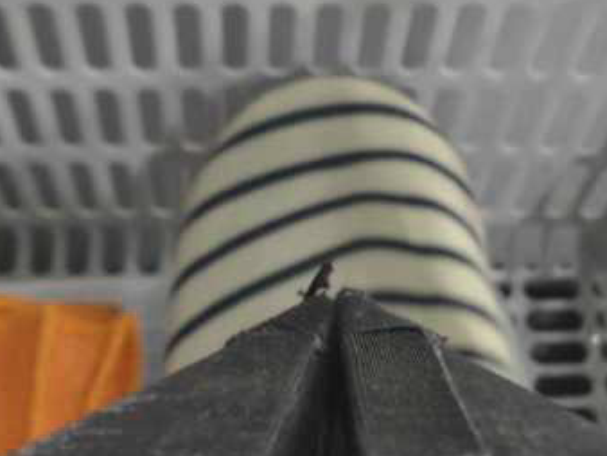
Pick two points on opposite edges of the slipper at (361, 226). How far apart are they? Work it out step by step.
Actual span ~ 9.8 cm
Edge pixels: (181, 220), (484, 231)
Span in the image = sqrt((484 - 181)**2 + (231 - 220)**2) = 303 px
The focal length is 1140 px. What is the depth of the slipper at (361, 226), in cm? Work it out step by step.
Distance = focal length * actual span / span in the image = 1140 * 9.8 / 303 = 36.9 cm
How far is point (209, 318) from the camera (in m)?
0.332
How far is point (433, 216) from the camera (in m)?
0.347
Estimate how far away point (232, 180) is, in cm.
35.9
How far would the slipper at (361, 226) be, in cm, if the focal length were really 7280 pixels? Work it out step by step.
Distance = focal length * actual span / span in the image = 7280 * 9.8 / 303 = 235.5 cm
